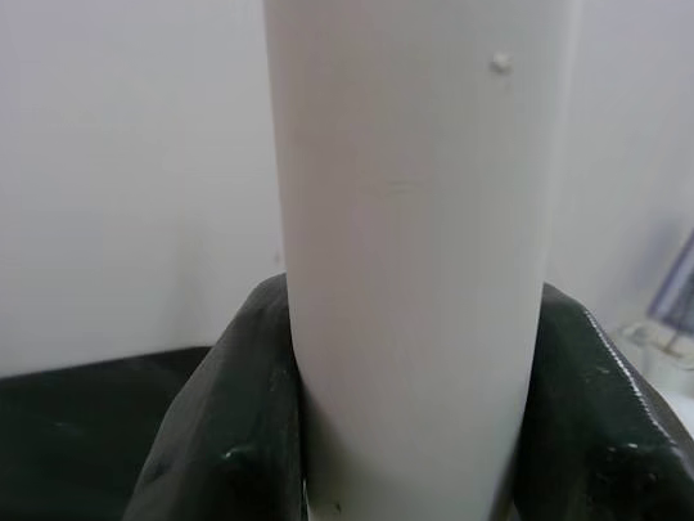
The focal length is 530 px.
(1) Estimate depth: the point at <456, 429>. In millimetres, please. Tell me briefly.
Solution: About 62 millimetres.
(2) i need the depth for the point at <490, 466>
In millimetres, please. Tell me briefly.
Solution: 66 millimetres or so.
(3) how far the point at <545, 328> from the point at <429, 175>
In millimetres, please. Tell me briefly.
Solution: Just about 29 millimetres.
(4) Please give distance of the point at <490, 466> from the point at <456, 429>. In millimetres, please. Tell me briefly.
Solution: They're about 9 millimetres apart.
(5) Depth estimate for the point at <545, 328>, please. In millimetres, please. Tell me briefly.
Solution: I'd say 68 millimetres.
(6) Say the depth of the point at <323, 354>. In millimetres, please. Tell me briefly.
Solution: Somewhere near 63 millimetres.
